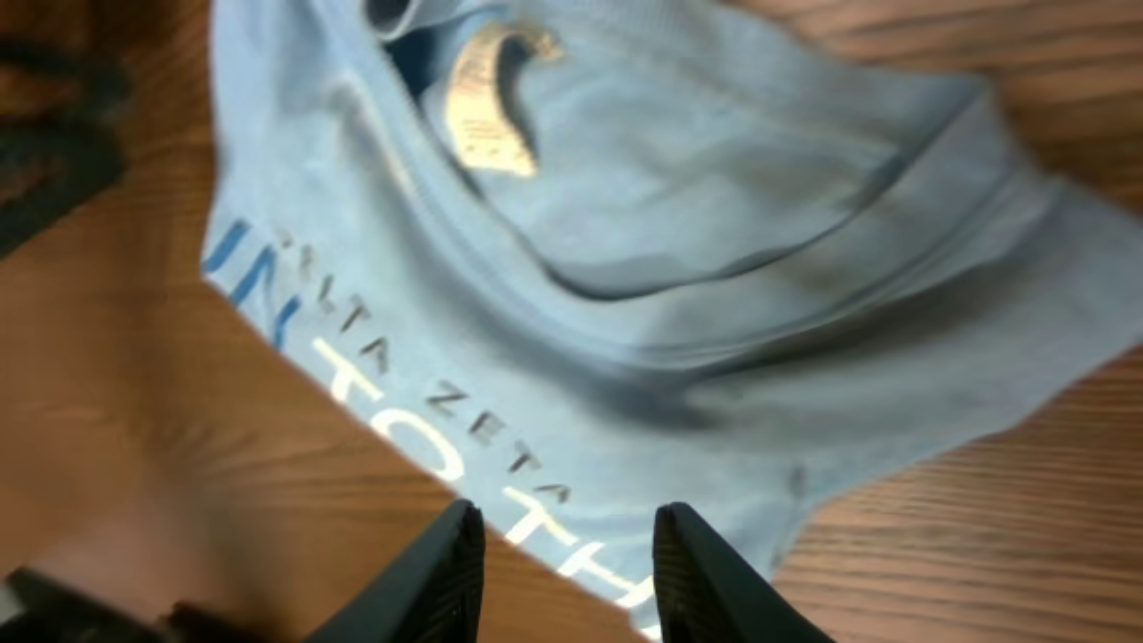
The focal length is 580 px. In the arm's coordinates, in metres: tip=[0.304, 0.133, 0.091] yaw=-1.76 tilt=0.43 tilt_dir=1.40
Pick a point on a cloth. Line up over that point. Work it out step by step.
Cloth: at (668, 261)
Where the gripper would land: (700, 315)
Error right in the picture: about -0.012 m
Error up in the picture: about 0.014 m
Picture right, in the arm's axes = (cos(yaw), sin(yaw)) = (cos(-1.76), sin(-1.76)) = (-0.188, -0.982)
Picture up, in the arm's axes = (-sin(yaw), cos(yaw)) = (0.982, -0.188)
Move = error right * picture right + error up * picture up = -0.012 * (-0.188, -0.982) + 0.014 * (0.982, -0.188) = (0.016, 0.009) m
Goal = tip + move = (0.304, 0.133) + (0.016, 0.009) = (0.320, 0.142) m
Distance to move = sqrt(0.016^2 + 0.009^2) = 0.018 m
Lined up to begin with (within 0.02 m)? 0.018 < 0.02, so yes
